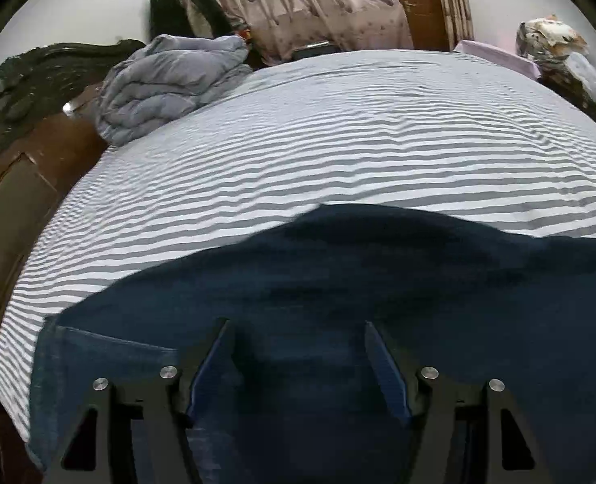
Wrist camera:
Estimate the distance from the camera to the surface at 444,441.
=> It's about 1.5 in away.
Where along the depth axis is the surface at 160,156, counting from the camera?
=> Around 16.5 in.
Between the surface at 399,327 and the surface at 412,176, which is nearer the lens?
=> Looks like the surface at 399,327.
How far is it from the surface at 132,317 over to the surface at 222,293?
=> Approximately 3.4 in.
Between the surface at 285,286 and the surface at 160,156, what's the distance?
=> My estimate is 16.8 in.
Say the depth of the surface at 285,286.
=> It's roughly 5.9 in from the lens.
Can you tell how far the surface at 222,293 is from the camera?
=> I'd say 6.2 in.
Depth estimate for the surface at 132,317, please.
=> I'd say 6.3 in.
